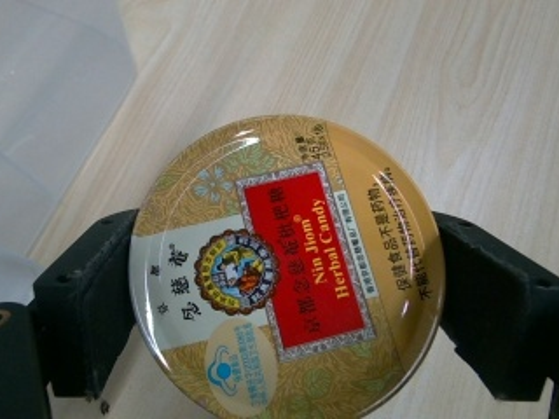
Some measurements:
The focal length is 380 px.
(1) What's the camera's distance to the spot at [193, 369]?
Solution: Roughly 7.4 centimetres.
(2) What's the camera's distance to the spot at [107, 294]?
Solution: Roughly 7.2 centimetres.
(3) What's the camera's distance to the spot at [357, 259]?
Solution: Roughly 8.2 centimetres.
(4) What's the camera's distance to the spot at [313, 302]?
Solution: Roughly 7.9 centimetres.
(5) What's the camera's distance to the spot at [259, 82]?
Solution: Roughly 19.9 centimetres.
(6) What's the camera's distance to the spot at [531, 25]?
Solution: Roughly 23.3 centimetres.
